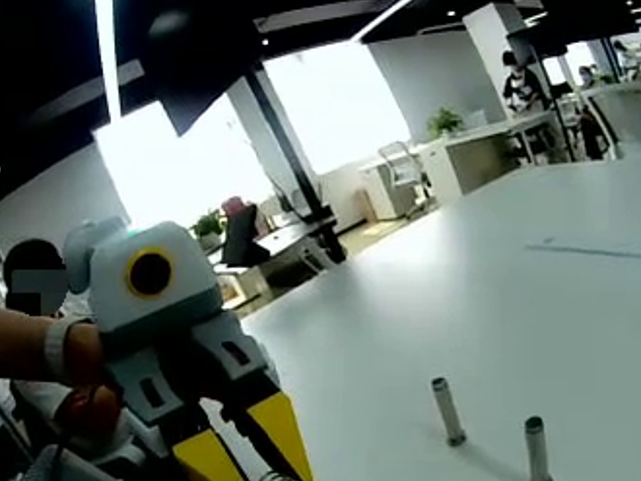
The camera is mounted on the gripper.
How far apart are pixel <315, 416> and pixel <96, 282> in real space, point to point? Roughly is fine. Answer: About 11 in.
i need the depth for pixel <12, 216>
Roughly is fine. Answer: About 150 in.
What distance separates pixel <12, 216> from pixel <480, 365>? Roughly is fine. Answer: About 200 in.
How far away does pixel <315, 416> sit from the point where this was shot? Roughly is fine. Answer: About 16 in.
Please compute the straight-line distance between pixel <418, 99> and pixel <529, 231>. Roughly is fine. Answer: About 191 in.
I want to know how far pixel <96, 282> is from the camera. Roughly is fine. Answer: About 8 in.
